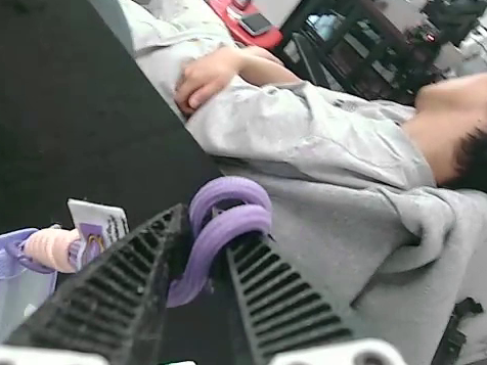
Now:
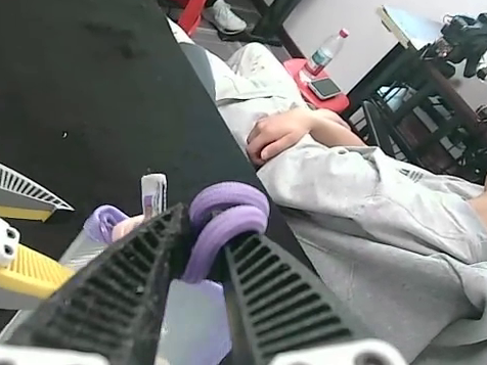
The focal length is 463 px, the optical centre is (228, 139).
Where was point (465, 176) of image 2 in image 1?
[397, 99]
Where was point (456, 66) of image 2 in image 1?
out of view
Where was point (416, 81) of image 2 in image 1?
[344, 6]
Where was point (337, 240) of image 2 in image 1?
[275, 185]
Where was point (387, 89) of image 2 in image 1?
[316, 18]
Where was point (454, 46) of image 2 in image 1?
out of view
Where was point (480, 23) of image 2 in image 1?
out of view
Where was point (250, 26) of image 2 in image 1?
out of view
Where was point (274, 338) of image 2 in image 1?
on the gripper
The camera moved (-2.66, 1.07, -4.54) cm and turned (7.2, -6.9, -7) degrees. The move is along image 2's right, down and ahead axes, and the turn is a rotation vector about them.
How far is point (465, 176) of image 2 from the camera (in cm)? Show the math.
Same point in image 1: (397, 99)
Lens distortion: small
Without the rotation = (397, 99) rotated by (-7.2, 6.9, 7) degrees = (464, 182)
Shift in y = 182 - 176 = 6 px, too small to triangulate
Depth by eye ~ 138.9 cm
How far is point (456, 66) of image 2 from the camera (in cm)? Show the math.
Same point in image 1: out of view, so can't triangulate
Depth by eye ~ 147.9 cm
